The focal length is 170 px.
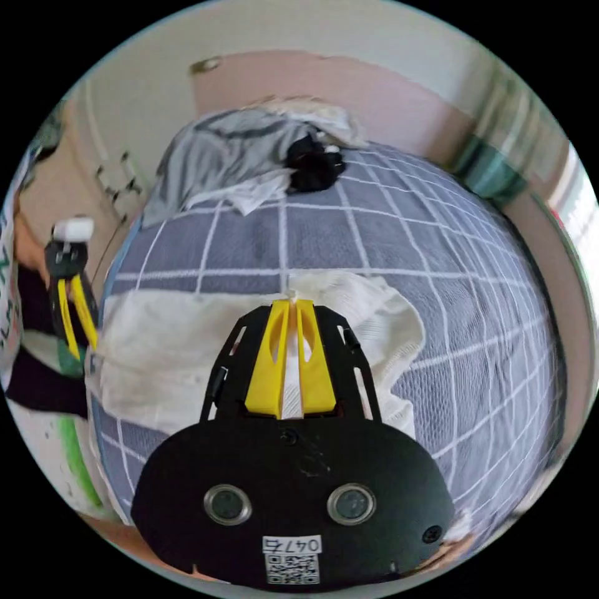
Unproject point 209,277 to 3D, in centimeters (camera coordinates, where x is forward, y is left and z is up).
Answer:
(27.6, 16.0, 4.2)

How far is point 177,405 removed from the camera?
0.182 metres

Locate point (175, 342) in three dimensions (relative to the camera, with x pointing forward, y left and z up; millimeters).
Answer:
(219, 189, -60)

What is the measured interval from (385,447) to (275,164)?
1.593 ft

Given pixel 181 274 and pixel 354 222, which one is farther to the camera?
pixel 354 222

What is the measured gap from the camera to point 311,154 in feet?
1.163

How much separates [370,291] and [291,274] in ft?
0.429

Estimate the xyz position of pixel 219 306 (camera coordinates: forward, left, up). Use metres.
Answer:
(0.250, 0.125, -0.007)

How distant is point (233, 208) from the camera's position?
1.132 feet

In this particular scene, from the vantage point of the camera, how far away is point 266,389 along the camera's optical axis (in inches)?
2.52

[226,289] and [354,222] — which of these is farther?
[354,222]

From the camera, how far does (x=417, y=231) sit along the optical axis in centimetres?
36.9

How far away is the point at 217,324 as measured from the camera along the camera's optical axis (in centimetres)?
23.9

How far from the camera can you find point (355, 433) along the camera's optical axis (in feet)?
0.147

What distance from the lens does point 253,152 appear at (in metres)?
0.324

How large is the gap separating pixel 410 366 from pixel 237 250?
1.198 ft

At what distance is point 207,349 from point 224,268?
5.55 inches

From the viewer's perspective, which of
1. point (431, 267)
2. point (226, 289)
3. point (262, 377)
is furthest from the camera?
point (431, 267)

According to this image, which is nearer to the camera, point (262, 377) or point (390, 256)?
point (262, 377)

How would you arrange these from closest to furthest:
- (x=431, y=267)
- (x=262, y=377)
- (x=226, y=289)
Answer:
(x=262, y=377)
(x=226, y=289)
(x=431, y=267)

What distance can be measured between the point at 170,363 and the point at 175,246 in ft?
0.768

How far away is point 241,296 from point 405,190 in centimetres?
61.9

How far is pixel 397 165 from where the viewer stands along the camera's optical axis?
58.0cm
